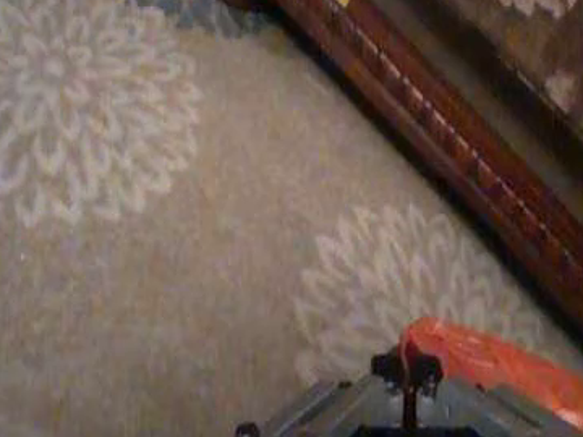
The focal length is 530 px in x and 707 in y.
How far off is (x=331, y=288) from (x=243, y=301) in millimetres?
116

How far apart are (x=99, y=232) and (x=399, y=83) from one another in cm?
39.0

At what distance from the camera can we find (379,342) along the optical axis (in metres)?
0.650

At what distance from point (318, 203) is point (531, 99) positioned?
29.6cm

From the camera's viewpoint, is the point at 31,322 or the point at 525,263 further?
the point at 525,263

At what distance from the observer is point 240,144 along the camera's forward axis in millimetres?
709

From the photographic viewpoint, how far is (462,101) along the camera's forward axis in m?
0.676

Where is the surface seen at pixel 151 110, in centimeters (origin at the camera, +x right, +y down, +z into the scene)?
(-16.6, -9.9, 67.4)

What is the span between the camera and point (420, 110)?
0.702 metres

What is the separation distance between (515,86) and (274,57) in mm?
368

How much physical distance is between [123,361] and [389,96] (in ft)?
1.357

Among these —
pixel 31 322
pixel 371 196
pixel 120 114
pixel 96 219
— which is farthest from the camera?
pixel 371 196

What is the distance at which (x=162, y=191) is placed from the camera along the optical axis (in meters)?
0.625

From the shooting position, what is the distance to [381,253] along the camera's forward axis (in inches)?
28.47

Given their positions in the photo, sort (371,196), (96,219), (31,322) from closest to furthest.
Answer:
1. (31,322)
2. (96,219)
3. (371,196)

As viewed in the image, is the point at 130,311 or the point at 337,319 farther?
the point at 337,319

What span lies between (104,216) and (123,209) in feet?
0.067

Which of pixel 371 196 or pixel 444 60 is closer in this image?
pixel 444 60

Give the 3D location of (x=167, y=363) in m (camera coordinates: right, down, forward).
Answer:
(-0.115, 0.104, 0.537)

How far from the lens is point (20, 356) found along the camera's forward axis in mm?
491

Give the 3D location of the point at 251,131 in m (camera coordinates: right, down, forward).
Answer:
(-0.050, -0.088, 0.728)

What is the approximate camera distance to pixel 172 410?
1.698ft

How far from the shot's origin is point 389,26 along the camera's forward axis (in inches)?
27.00
